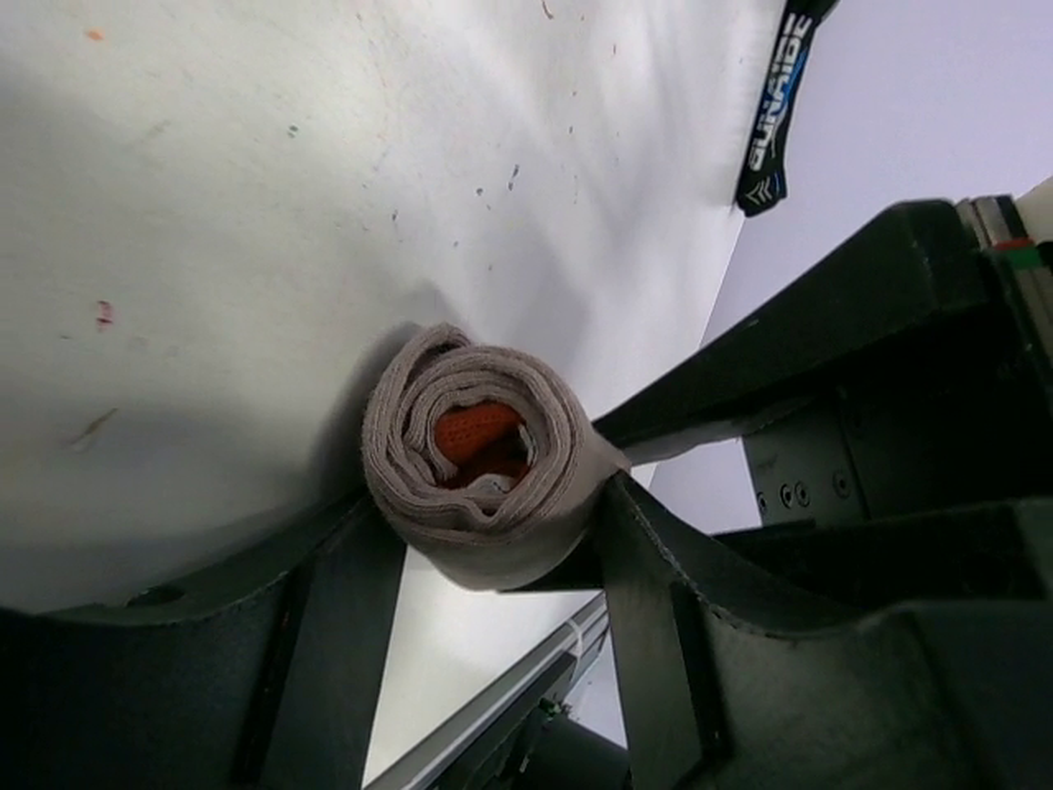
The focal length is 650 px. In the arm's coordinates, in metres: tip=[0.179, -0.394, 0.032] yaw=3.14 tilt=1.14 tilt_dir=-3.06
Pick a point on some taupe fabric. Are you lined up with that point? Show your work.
Taupe fabric: pixel (487, 539)
Spot straight below the gripper: (417, 444)
Gap right in the picture ≈ -0.024 m, after correcting for the viewing angle (in raw pixels, the point is right of the landing spot)
Gap up in the picture ≈ 0.015 m, after correcting for the viewing angle (in raw pixels, the point is below the landing spot)
Picture right, in the arm's axes = (cos(yaw), sin(yaw)) = (cos(3.14), sin(3.14)) = (-1.000, 0.002)
Picture up, in the arm's axes = (-sin(yaw), cos(yaw)) = (-0.002, -1.000)
Move = gap right * picture right + gap up * picture up = -0.024 * (-1.000, 0.002) + 0.015 * (-0.002, -1.000) = (0.024, -0.015) m
Goal = tip + move = (0.179, -0.394) + (0.024, -0.015) = (0.203, -0.409) m
Distance to move = sqrt(0.024^2 + (-0.015)^2) = 0.028 m
Lined up (within 0.02 m)? 0.028 >= 0.02, so no
